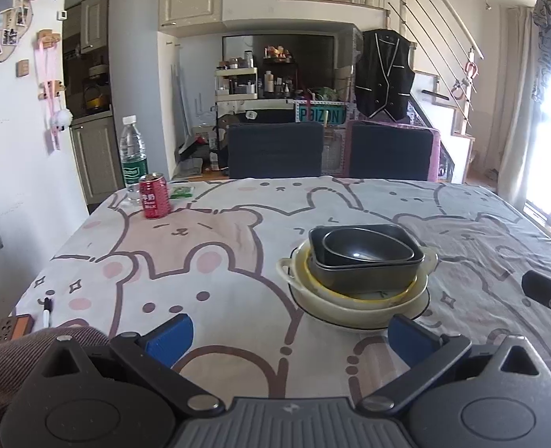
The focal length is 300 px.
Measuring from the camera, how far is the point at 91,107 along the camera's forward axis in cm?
202.7

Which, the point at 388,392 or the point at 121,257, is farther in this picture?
the point at 121,257

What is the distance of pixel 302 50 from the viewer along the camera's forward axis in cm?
227.5

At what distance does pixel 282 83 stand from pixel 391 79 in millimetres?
830

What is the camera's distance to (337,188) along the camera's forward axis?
0.770 metres

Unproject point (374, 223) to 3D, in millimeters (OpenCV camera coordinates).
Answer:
(210, -4, 606)

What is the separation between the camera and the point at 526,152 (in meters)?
2.078

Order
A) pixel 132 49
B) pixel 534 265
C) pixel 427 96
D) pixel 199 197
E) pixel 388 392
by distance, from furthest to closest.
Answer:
pixel 427 96 > pixel 132 49 > pixel 199 197 > pixel 534 265 > pixel 388 392

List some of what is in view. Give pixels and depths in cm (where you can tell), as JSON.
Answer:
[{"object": "red can", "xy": [155, 195], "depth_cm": 61.4}, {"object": "white plate", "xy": [420, 307], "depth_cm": 32.0}, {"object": "yellow-rimmed dish", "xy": [370, 295], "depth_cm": 32.9}, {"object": "cream two-handled bowl", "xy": [291, 268], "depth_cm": 37.9}, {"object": "water bottle", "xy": [133, 157]}, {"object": "dark round bowl", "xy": [367, 250], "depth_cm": 38.7}]

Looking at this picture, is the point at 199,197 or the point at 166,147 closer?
the point at 199,197

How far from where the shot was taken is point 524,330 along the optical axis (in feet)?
1.015

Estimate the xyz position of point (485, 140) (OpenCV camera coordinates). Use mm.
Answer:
(2309, -991, 2590)

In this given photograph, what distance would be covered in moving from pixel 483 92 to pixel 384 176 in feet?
7.700

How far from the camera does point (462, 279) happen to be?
1.408ft

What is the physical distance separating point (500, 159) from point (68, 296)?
3.550 metres

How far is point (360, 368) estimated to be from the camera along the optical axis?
0.298 m

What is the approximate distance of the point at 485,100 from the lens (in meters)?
2.393

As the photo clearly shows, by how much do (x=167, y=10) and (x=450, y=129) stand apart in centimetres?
246.1
